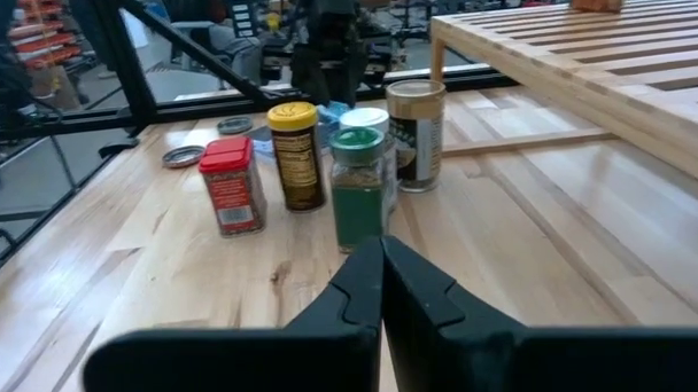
Question: how far away is the spot at pixel (378, 111) from the camera in this shot
Answer: The spot at pixel (378, 111) is at a depth of 0.337 m.

Question: how far away is the spot at pixel (183, 300) from the camera in this shot
Answer: The spot at pixel (183, 300) is at a depth of 0.305 m.

Question: how far away is the spot at pixel (260, 6) from the camera in this shot
Answer: The spot at pixel (260, 6) is at a depth of 2.099 m.

Question: how far away is the spot at pixel (248, 166) from the camera in this shot
Answer: The spot at pixel (248, 166) is at a depth of 0.341 m.

